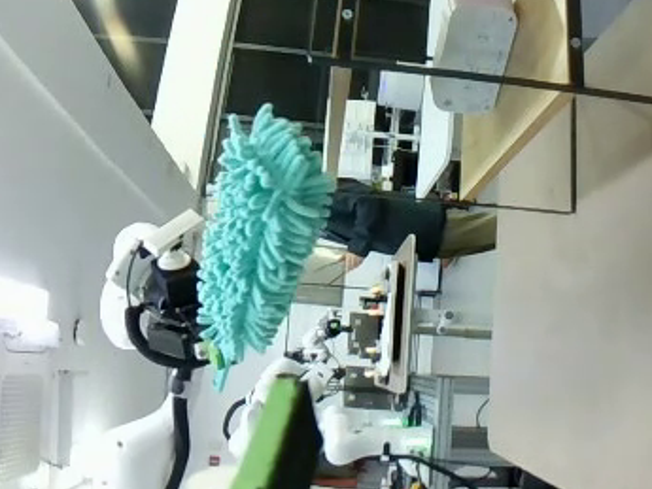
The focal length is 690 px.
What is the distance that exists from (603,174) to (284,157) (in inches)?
17.58

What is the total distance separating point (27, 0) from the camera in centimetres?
252.3

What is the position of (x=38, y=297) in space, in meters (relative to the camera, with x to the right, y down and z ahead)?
(-1.381, 0.269, 3.123)

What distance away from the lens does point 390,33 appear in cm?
427.1

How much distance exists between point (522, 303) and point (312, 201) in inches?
26.03

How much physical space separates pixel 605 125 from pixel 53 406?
3237mm

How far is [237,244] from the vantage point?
1.718 ft

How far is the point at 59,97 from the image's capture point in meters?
3.046

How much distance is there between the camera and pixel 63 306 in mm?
3416

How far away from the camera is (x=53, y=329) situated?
3.330 m

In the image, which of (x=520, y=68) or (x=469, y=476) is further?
(x=469, y=476)

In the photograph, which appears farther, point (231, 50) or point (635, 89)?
point (231, 50)

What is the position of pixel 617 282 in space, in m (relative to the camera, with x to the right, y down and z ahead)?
(0.308, 0.044, 0.690)

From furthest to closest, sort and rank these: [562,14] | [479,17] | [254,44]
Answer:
[254,44] > [479,17] > [562,14]

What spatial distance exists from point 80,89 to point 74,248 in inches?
32.68

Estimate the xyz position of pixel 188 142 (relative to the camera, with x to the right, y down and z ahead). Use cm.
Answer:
(-106.6, -76.5, 517.4)

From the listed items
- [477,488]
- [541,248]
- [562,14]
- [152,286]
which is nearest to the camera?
[562,14]

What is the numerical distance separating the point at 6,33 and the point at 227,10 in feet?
9.739

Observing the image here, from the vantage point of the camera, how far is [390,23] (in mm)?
4273

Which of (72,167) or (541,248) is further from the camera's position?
(72,167)

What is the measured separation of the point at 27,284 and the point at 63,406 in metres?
0.800

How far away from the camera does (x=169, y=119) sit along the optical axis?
5187mm

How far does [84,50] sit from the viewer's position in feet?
10.542
